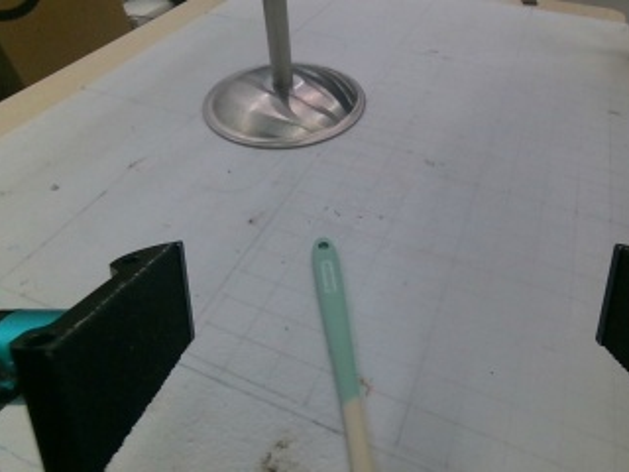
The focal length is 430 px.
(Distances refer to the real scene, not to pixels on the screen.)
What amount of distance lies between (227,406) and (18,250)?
182 mm

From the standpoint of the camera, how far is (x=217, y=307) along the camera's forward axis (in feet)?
0.83

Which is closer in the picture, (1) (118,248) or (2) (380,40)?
(1) (118,248)

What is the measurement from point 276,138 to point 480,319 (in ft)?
0.71

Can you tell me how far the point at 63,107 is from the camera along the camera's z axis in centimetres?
41.0

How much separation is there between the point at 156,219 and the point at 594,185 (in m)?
0.32

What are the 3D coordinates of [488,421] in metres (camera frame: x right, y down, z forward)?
(0.084, 0.090, 0.199)

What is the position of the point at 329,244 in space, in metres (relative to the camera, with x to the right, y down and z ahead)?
(0.010, 0.006, 0.275)

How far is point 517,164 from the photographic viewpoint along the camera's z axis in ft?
1.07

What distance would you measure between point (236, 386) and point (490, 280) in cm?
15.9

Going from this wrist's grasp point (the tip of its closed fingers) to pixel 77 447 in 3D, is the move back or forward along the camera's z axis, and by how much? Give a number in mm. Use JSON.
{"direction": "back", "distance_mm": 50}

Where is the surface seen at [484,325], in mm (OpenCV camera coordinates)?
(96, 50, 233)

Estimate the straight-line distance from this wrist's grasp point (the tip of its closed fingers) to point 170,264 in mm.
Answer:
54

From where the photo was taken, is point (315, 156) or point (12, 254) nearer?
point (12, 254)

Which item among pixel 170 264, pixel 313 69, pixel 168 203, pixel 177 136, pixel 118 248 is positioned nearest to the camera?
pixel 170 264

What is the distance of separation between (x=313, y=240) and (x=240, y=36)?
12.94 inches

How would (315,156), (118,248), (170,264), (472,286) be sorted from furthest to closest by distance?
1. (315,156)
2. (118,248)
3. (472,286)
4. (170,264)

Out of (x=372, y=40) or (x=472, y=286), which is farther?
(x=372, y=40)

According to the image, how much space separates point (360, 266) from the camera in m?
0.27

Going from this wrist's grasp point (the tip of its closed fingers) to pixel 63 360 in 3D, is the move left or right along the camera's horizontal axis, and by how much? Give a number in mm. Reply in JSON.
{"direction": "left", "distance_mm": 53}

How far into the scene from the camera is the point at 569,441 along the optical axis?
190mm

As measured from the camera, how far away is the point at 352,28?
50.7 cm

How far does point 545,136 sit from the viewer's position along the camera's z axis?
34.9 centimetres

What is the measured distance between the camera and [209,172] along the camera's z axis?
33.6cm

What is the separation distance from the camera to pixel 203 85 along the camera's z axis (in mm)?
426

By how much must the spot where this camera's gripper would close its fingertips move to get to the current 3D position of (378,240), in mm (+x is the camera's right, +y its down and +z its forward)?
(23, -4, 168)

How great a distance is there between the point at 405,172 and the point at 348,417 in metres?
0.19
